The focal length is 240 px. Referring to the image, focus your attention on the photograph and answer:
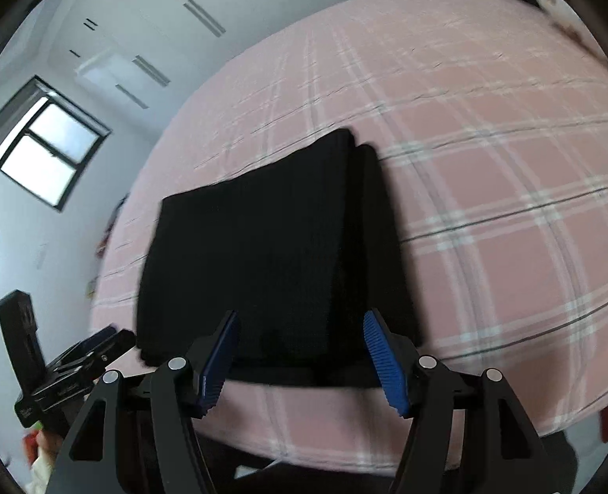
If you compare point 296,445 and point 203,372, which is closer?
point 203,372

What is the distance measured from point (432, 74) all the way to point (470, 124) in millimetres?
109

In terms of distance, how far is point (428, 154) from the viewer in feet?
0.58

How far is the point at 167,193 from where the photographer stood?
0.48 meters

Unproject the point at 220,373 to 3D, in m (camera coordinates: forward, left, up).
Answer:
(0.081, 0.032, -0.049)

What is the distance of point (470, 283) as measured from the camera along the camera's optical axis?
124 mm

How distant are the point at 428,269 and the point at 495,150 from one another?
4.76 inches

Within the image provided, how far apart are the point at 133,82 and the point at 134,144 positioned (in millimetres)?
746

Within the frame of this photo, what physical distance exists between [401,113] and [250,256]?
0.21 m

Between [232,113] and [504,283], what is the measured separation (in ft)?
1.80

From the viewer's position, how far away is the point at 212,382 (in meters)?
0.07

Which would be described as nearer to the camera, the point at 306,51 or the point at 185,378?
the point at 185,378

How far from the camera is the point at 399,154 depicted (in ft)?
0.63

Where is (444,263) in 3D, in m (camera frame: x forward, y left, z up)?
(0.139, -0.091, -0.010)

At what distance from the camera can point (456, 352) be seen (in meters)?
0.11

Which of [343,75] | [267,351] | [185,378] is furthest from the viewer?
[343,75]

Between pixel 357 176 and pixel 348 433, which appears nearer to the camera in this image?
pixel 348 433

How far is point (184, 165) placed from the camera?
48.8 centimetres

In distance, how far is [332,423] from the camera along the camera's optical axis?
0.13 m

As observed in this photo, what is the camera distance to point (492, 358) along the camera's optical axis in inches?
3.85

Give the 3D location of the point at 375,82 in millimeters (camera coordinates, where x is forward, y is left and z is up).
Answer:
(255, -93, 214)

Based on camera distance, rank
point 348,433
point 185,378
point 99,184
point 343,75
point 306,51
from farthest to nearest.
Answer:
point 99,184 > point 306,51 > point 343,75 > point 348,433 > point 185,378

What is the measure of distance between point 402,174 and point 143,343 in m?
0.34
